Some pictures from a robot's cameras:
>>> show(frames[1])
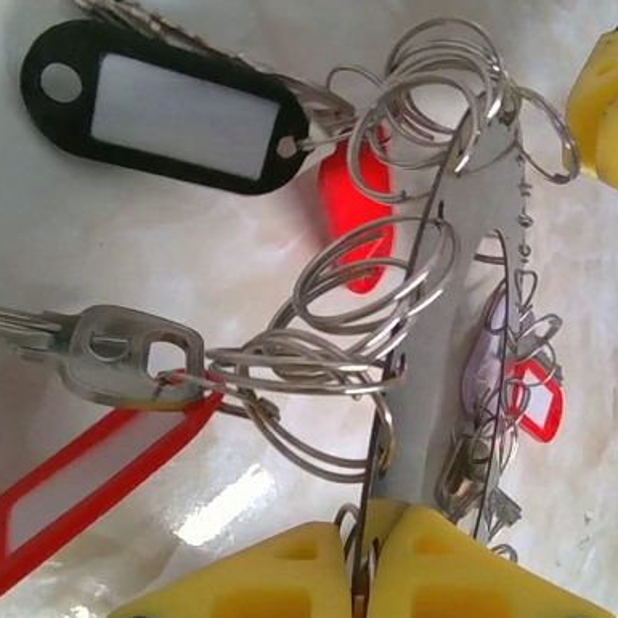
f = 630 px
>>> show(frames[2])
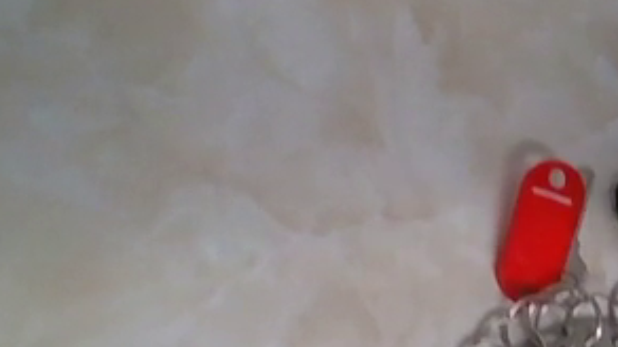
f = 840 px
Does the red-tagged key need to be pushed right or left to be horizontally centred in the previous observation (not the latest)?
right

